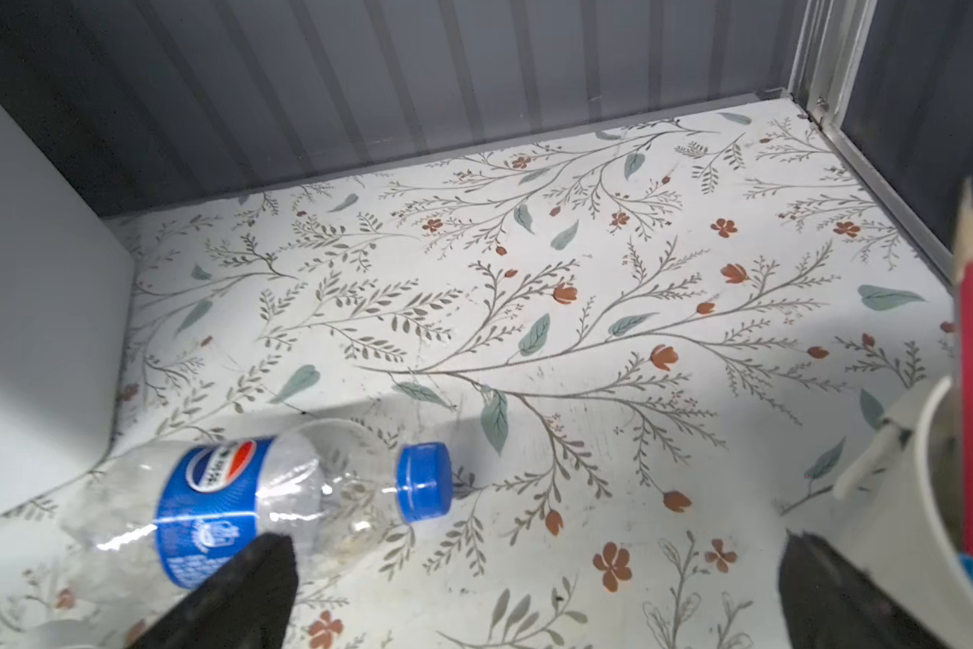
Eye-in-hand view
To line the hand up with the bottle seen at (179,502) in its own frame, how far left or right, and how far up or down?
Move 6 inches left and 3 inches down.
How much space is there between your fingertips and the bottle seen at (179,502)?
It measures 7 inches.
